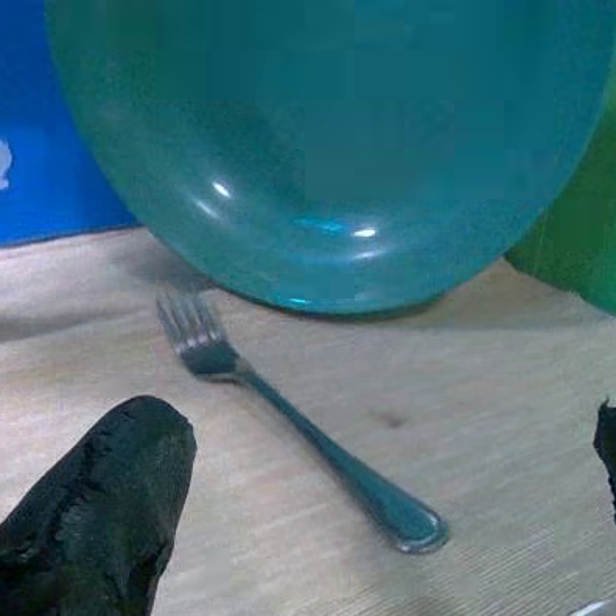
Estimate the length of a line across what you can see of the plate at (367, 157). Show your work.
Physical size ~ 22.7 cm
Edges: (95, 157), (581, 157)
Size in the image = 581 - 95 = 486 px
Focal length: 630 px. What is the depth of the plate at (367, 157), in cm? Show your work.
Depth = focal length * physical size / size in the image = 630 * 22.7 / 486 = 29.4 cm
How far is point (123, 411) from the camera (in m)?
0.089
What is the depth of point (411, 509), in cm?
20.5
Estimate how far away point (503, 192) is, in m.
0.304
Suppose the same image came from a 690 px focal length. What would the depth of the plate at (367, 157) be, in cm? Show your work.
Depth = focal length * physical size / size in the image = 690 * 22.7 / 486 = 32.2 cm
